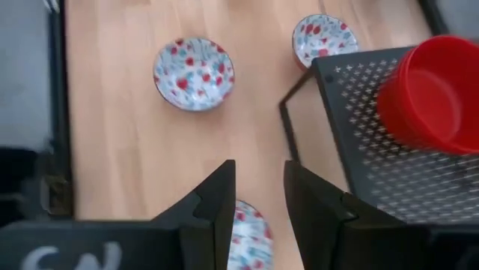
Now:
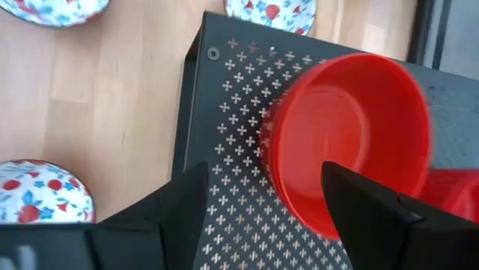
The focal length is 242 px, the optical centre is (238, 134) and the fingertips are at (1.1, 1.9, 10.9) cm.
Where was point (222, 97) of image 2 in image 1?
[344, 102]
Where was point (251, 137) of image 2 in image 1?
[373, 120]
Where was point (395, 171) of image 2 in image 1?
out of view
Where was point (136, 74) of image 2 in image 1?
[251, 127]
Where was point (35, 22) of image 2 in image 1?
[196, 110]
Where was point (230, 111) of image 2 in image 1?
[352, 108]
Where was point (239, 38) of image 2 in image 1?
[339, 65]
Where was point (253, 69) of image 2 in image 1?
[355, 79]
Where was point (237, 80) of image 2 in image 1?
[349, 89]
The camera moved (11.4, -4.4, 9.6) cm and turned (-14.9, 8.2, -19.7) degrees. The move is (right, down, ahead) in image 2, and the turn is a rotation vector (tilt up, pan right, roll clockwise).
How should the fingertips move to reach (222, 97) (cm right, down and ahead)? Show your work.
In image 1: (344, 102)
Lens distortion: small
With the camera's turn undone = (344, 102) rotated by (14.9, -8.2, 19.7) degrees = (325, 72)
Shift in x = 325 - 222 = 103 px
Pixels from centre = 325 - 238 = 87 px
Depth = (focal length × move right - pixels from centre × move ahead) / shift = (242 × 11.4 - 87 × 9.6) / 103 = (2758.8 - 835.2) / 103 = 1923.6 / 103 = 18.7 cm
Right of the camera = (x - centre x) × depth / focal length = (222 - 238) × 18.7 / 242 = -1.2 cm
Down from the camera = (y - centre y) × depth / focal length = (97 - 134) × 18.7 / 242 = -2.9 cm
Offset = (right, down, depth) - fingertips = (-1.2, -2.9, 18.7) - (1.1, 1.9, 10.9) = (-2.3, -4.8, 7.8) cm
If I closed now, would that point be between the fingertips? no
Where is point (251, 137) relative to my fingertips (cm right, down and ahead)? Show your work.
In image 1: (373, 120)
Lens distortion: small
With the camera's turn undone = (373, 120) rotated by (14.9, -8.2, 19.7) degrees = (341, 99)
Shift in x = 341 - 251 = 90 px
Pixels from centre = 341 - 238 = 103 px
Depth = (focal length × move right - pixels from centre × move ahead) / shift = (242 × 11.4 - 103 × 9.6) / 90 = (2758.8 - 988.8) / 90 = 1770 / 90 = 19.7 cm
Right of the camera = (x - centre x) × depth / focal length = (251 - 238) × 19.7 / 242 = 1.1 cm
Down from the camera = (y - centre y) × depth / focal length = (137 - 134) × 19.7 / 242 = 0.2 cm
Offset = (right, down, depth) - fingertips = (1.1, 0.2, 19.7) - (1.1, 1.9, 10.9) = (0.0, -1.7, 8.8) cm
If I closed now, would that point be between the fingertips? no
